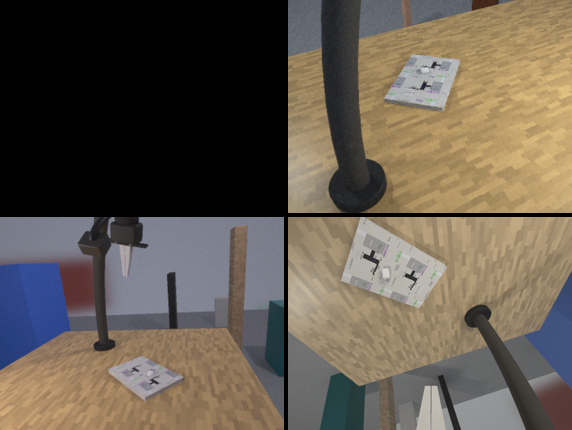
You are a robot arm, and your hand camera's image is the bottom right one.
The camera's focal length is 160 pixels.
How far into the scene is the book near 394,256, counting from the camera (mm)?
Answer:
About 331 millimeters
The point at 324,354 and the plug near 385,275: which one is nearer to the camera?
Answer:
The plug near 385,275
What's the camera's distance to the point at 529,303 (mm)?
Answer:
About 570 millimeters
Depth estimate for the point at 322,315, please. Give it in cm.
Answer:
About 40.0 centimeters
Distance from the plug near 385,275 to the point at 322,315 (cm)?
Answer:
About 20.3 centimeters
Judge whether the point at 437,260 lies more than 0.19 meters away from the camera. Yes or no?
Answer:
Yes
